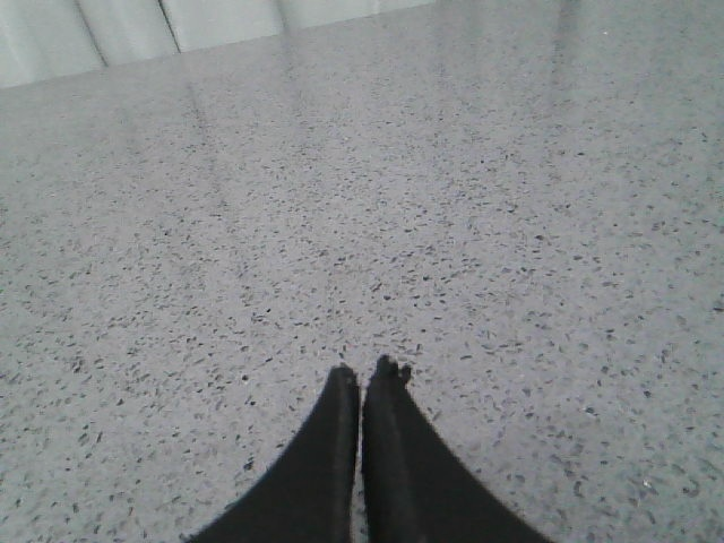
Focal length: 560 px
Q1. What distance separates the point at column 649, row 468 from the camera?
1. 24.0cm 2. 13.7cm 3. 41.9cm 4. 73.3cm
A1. 2

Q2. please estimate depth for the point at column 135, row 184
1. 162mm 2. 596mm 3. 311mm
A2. 3

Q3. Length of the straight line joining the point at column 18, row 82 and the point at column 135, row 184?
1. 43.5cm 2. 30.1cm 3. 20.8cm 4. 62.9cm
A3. 2

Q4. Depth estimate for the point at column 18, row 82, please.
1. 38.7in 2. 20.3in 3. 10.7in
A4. 2

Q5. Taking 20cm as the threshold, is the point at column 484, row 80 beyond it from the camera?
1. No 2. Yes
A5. 2

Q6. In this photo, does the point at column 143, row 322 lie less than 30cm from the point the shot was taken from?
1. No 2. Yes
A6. 2

